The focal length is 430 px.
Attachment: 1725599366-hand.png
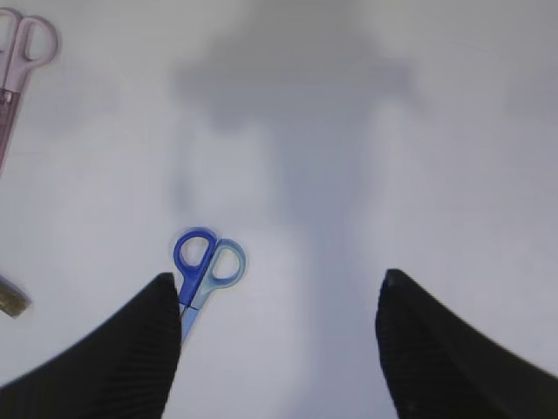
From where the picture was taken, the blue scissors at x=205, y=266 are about 315 millimeters away.
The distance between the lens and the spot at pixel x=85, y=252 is 318 millimeters.
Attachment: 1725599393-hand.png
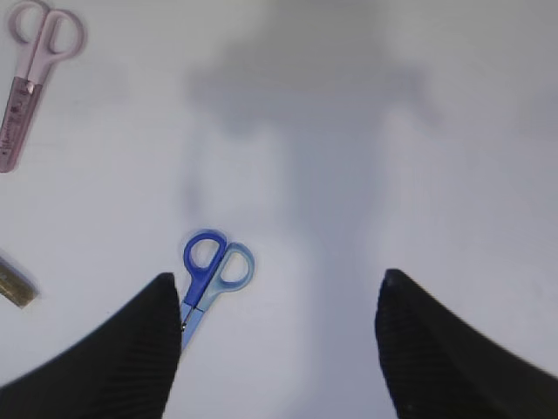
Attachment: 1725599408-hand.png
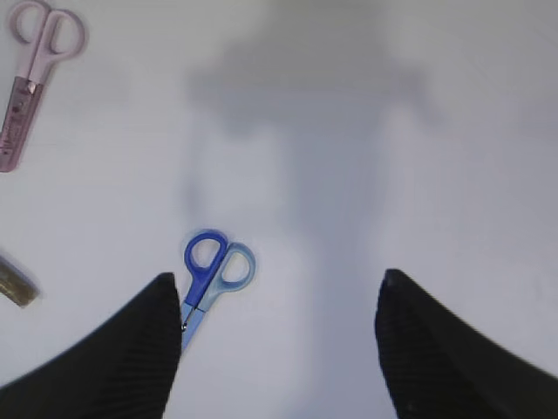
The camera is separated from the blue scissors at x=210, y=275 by 315 millimeters.
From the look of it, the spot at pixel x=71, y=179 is 315 millimeters from the camera.
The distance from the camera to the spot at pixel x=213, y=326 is 322 millimeters.
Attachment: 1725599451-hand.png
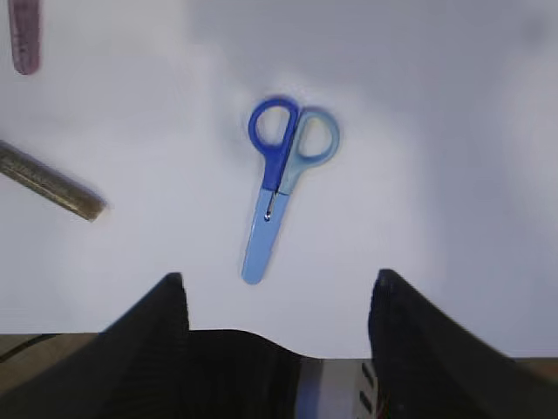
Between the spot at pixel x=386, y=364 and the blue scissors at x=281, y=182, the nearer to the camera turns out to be the spot at pixel x=386, y=364.
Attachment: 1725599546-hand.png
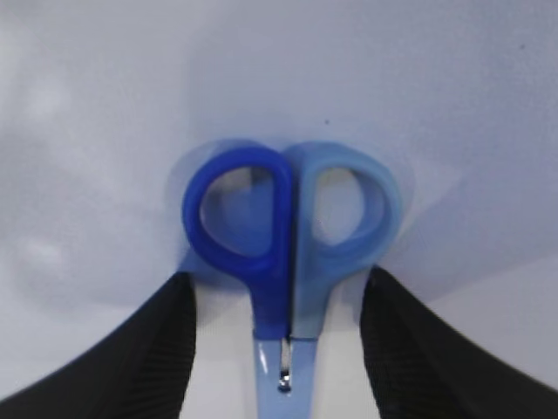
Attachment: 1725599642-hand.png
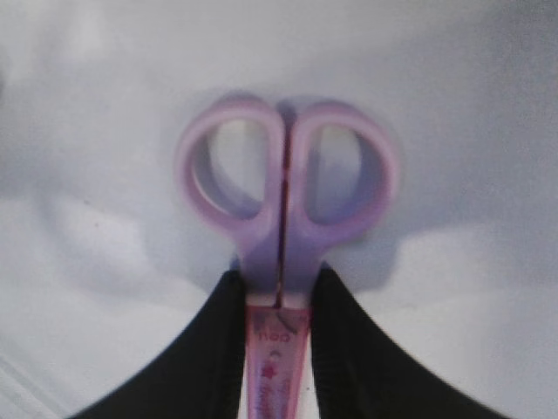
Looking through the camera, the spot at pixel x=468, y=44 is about 86 millimeters away.
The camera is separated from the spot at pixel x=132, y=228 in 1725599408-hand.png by 317 millimeters.
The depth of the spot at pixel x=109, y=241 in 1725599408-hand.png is 318 millimeters.
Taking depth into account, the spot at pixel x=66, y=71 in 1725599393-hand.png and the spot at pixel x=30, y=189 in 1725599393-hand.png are 90 millimeters apart.
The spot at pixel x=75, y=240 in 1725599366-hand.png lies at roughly 317 millimeters from the camera.
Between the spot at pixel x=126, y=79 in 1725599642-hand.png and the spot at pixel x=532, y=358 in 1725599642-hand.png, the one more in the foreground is the spot at pixel x=126, y=79 in 1725599642-hand.png.
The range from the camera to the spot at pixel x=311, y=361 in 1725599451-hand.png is 294 millimeters.
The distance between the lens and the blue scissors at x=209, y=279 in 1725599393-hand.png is 315 millimeters.
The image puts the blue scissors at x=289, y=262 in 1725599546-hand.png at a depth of 110 millimeters.
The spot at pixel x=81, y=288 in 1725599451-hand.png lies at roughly 312 millimeters from the camera.
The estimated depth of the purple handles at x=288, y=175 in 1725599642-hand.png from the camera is 98 millimeters.
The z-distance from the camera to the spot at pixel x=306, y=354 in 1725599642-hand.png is 123 millimeters.
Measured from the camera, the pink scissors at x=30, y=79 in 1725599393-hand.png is 306 millimeters away.
